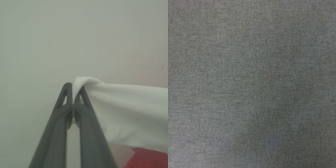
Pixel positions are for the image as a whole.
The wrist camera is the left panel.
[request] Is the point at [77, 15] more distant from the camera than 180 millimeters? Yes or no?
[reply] Yes
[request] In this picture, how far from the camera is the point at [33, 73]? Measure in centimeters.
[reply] I'd say 24.3 centimeters.
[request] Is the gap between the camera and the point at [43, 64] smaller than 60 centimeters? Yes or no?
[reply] Yes
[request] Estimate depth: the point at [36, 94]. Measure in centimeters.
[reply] The camera is 25.5 centimeters from the point at [36, 94].
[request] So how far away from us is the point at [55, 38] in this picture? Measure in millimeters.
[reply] About 228 millimeters.
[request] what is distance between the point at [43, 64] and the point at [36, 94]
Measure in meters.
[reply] It's about 0.057 meters.
